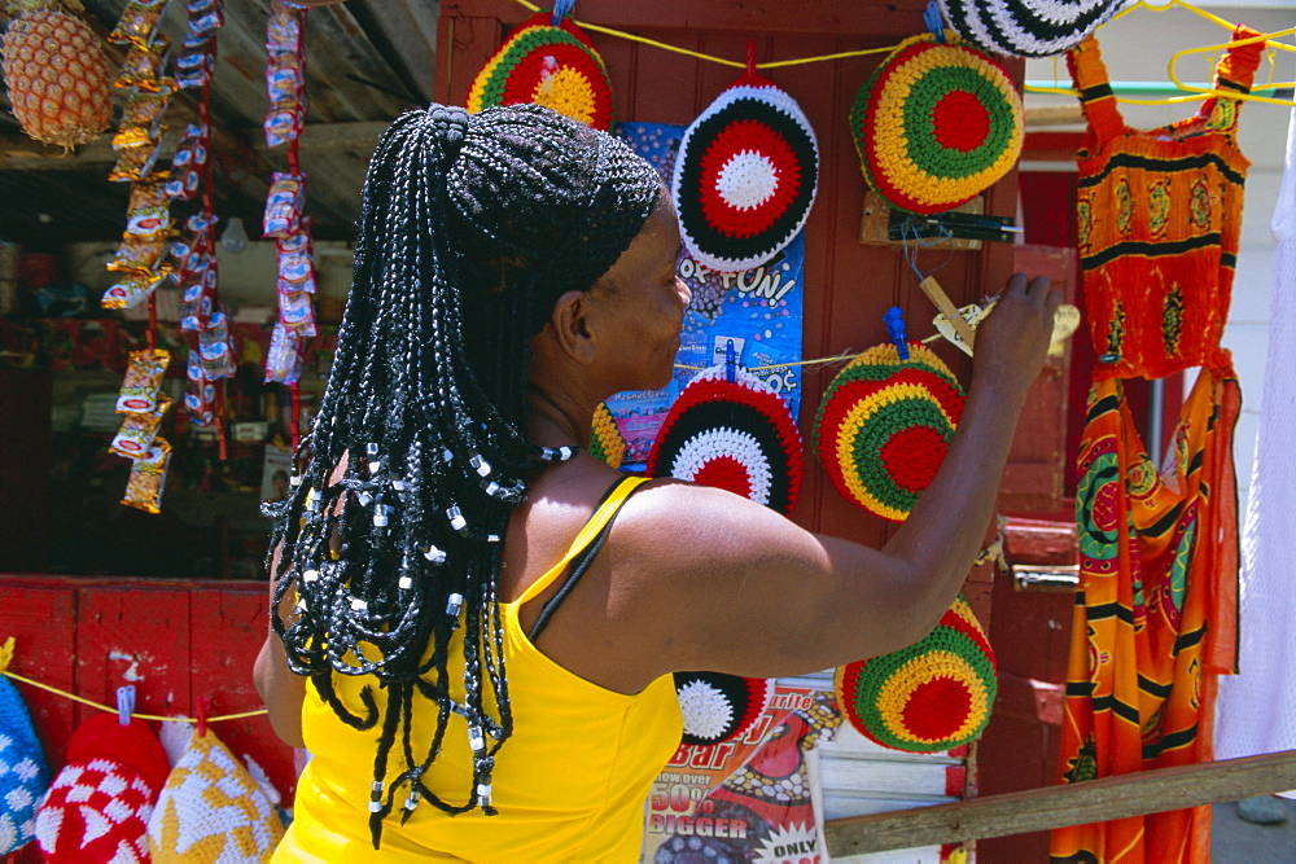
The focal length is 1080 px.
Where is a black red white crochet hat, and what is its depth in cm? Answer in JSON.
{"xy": [744, 176], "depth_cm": 119.0}
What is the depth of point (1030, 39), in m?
1.096
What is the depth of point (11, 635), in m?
1.663
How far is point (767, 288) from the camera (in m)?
1.322
